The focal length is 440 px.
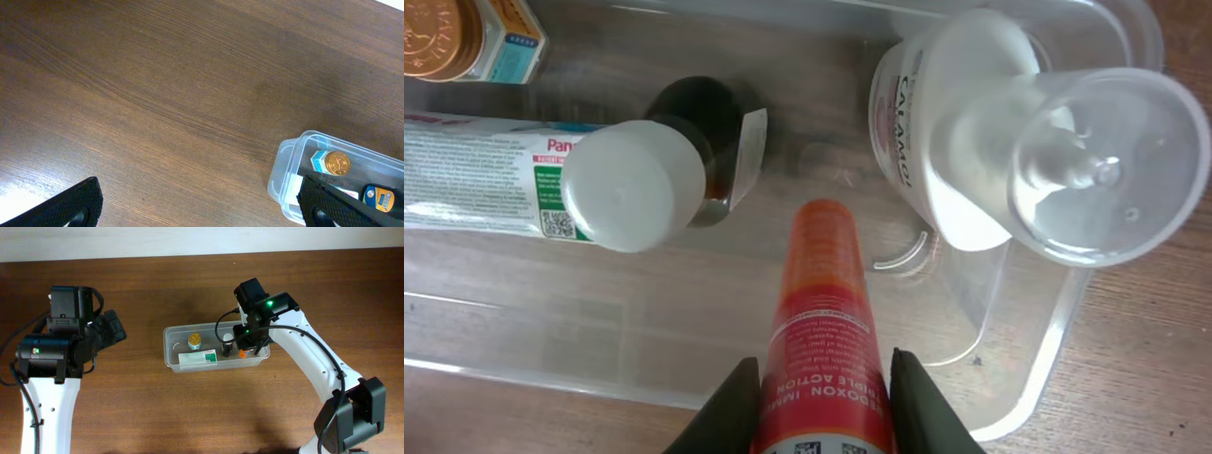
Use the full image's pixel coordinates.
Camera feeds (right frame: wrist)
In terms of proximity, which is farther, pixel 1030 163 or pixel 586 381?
pixel 586 381

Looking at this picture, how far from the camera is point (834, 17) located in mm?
194

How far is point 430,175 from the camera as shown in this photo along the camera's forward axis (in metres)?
0.185

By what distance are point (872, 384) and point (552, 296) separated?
22.4 centimetres

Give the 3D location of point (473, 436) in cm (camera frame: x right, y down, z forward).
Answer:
(-21.1, 13.2, 27.7)

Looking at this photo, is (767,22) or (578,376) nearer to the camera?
(767,22)

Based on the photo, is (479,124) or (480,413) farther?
(480,413)

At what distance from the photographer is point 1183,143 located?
0.203 ft

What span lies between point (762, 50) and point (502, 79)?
4.36 inches

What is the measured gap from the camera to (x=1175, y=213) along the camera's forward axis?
65 mm

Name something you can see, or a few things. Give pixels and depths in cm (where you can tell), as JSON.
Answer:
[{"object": "clear cap", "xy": [1028, 156]}, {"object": "red-orange tube", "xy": [823, 331], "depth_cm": 9.0}, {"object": "dark bottle", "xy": [651, 181], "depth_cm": 10.0}, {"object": "container", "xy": [1055, 364], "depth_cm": 24.5}]

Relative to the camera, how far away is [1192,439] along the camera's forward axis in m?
0.256

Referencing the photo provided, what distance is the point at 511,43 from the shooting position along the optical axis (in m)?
0.173

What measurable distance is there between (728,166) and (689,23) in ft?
0.323

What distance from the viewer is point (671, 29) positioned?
198 millimetres

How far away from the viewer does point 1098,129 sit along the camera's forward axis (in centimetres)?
6.3

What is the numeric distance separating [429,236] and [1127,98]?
30.6cm

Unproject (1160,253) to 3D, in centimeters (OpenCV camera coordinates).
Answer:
(17.9, 1.3, 22.2)
